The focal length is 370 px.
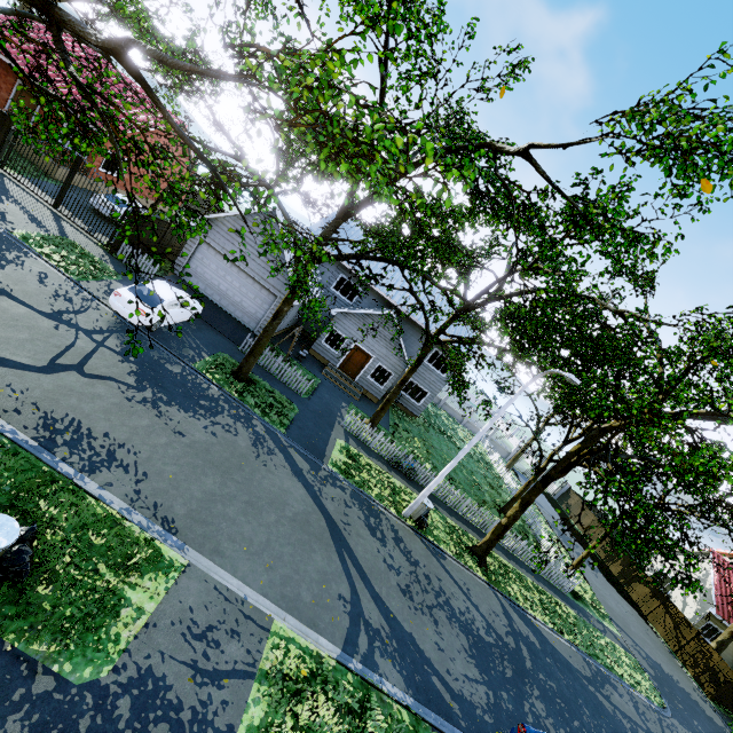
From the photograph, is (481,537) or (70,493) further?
(481,537)

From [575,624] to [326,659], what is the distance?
15.9m

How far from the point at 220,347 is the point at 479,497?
18.4m

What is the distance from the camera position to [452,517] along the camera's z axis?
62.3 ft

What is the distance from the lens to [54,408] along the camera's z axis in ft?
29.5

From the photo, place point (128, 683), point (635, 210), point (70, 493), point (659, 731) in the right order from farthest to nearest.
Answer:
point (659, 731) → point (635, 210) → point (70, 493) → point (128, 683)

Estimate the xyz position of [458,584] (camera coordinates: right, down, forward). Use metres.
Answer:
(3.61, 8.54, 14.35)

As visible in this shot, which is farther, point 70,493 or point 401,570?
point 401,570

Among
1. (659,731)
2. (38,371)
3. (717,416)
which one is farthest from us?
(659,731)

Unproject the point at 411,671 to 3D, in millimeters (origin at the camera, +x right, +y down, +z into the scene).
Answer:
(1175, 7925, 9516)

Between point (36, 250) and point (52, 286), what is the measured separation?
2.52 meters

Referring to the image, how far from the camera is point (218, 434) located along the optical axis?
12.2 metres

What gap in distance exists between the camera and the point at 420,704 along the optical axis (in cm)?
892

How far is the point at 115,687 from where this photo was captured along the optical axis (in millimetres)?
5559

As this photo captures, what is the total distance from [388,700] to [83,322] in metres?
14.3

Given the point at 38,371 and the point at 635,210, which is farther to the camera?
the point at 635,210

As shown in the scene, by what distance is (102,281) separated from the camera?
15445mm

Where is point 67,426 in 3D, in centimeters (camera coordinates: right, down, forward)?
(-720, 144, 880)

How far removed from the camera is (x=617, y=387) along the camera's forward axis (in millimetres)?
15039

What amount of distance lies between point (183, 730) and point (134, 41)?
9906mm

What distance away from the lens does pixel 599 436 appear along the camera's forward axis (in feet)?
49.8

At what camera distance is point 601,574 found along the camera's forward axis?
29188 millimetres

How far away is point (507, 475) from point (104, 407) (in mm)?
30795
